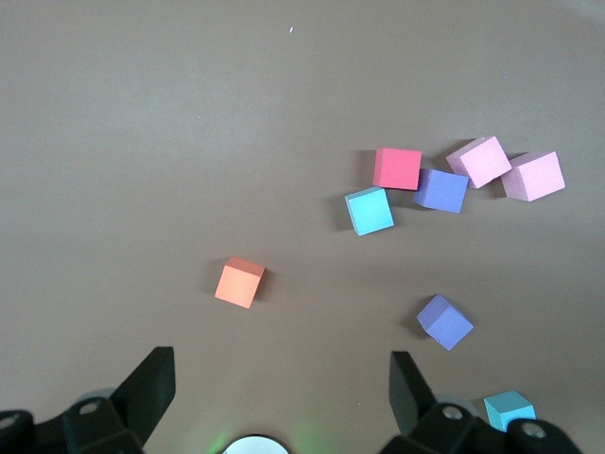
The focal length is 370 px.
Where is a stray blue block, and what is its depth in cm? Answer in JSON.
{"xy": [509, 410], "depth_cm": 65.1}
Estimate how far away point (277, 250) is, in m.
0.657
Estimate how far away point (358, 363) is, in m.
0.697
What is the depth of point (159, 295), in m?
0.676
